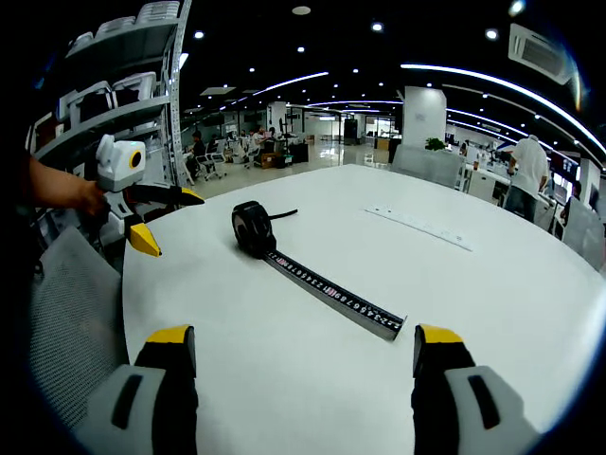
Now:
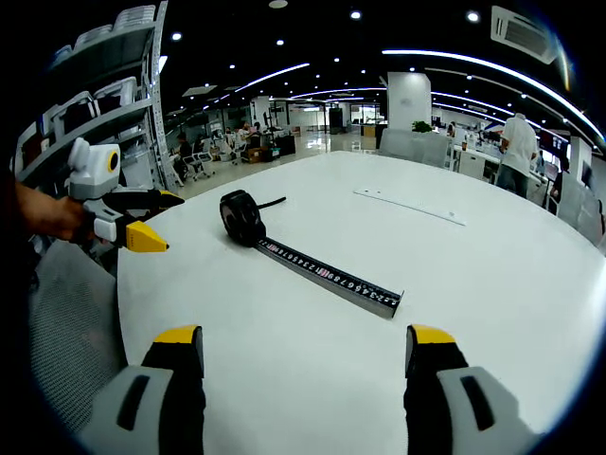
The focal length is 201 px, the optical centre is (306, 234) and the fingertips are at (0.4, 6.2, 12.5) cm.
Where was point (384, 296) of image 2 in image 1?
[387, 319]
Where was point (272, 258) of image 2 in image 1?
[280, 272]
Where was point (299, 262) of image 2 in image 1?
[308, 278]
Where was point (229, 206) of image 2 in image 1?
[241, 216]
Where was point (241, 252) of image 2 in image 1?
[250, 262]
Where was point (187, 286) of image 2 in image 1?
[193, 291]
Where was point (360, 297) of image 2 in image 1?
[364, 318]
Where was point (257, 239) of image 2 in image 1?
[266, 251]
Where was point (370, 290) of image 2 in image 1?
[375, 312]
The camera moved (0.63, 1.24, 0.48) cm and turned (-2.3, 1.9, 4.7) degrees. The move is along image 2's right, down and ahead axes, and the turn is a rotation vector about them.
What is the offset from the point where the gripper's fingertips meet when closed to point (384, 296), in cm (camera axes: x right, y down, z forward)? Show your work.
Match in image 1: (387, 319)
Lens distortion: too large to triangulate
Depth ≈ 20.4 cm
Right of the camera ≈ 8.6 cm
Down from the camera ≈ 6.8 cm
Offset = (right, down, depth) − fingertips = (8.6, 6.8, 20.4) − (0.4, 6.2, 12.5) = (8.2, 0.6, 7.9) cm
Is that point where the fingertips would close? no
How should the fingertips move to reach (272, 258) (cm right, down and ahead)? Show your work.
Match in image 1: (280, 272)
Lens distortion: small
Corrected for the turn = (280, 272) rotated by (2.3, -1.9, -4.7) degrees = (276, 266)
Parallax in y = 266 − 258 = 8 px, too small to triangulate
Depth ≈ 30.0 cm
Right of the camera = (x − centre x) × depth ÷ focal length = (272 − 306) × 30.0 ÷ 201 = -5.1 cm
Down from the camera = (y − centre y) × depth ÷ focal length = (258 − 234) × 30.0 ÷ 201 = 3.6 cm
Offset = (right, down, depth) − fingertips = (-5.1, 3.6, 30.0) − (0.4, 6.2, 12.5) = (-5.5, -2.6, 17.5) cm
Is that point where the fingertips would close? no
